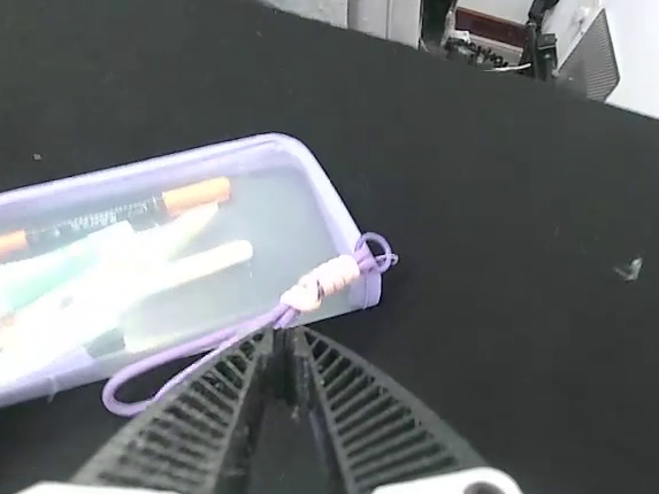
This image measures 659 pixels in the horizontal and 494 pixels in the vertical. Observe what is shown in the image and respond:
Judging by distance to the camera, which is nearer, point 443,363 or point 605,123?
point 443,363

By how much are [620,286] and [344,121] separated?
201mm

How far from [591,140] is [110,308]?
0.34 metres

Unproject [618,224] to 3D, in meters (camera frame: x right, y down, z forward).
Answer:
(0.185, -0.014, 0.338)

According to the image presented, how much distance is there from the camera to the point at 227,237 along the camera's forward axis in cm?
30.7

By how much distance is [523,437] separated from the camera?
262 millimetres

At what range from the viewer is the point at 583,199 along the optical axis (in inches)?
13.61

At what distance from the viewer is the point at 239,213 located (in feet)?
1.04

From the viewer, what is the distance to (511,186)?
0.34 meters

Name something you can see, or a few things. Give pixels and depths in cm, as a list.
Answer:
- purple strap [170,363]: 26.4 cm

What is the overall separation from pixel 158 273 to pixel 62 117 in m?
0.13

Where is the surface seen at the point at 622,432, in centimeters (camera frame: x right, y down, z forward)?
(15.0, 9.5, 26.9)

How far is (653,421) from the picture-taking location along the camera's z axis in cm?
27.4

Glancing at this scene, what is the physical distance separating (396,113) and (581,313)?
0.18 m

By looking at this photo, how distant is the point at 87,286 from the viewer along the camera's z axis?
0.28 m

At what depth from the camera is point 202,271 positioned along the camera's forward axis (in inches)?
11.54

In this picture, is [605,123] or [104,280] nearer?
[104,280]
